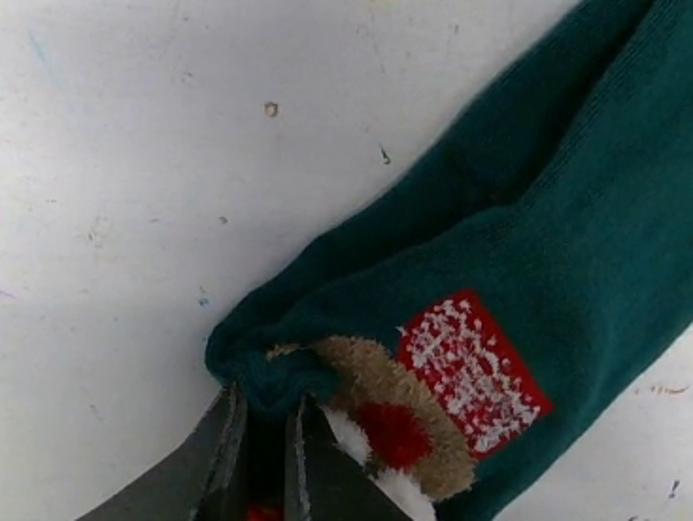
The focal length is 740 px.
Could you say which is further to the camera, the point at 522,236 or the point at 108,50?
the point at 522,236

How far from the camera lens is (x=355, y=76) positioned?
0.476 ft

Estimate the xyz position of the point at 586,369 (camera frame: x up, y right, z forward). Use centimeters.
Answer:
(-2.5, 5.4, 16.7)

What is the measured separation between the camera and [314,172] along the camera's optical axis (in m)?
0.148

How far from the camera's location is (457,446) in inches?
6.40

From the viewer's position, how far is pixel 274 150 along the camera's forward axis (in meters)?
0.144

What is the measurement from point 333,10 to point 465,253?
0.053 meters

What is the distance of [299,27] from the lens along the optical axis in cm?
13.8

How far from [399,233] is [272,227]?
0.085 feet

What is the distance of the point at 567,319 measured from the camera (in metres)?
0.162

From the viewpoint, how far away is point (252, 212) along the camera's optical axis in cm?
14.6

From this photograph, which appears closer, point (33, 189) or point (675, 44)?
point (33, 189)

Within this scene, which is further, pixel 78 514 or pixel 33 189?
pixel 78 514

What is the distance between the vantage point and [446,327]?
6.05 inches

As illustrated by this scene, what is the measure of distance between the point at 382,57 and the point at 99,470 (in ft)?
0.336

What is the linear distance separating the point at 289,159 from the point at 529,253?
0.175 ft

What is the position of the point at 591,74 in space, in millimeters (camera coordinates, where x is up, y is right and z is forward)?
(38, 50, 158)

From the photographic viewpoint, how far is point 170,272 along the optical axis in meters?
0.144

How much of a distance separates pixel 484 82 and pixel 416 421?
0.072m

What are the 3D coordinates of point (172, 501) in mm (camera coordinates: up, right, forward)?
(-29, -21, 85)

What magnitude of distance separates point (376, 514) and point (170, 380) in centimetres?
7.8
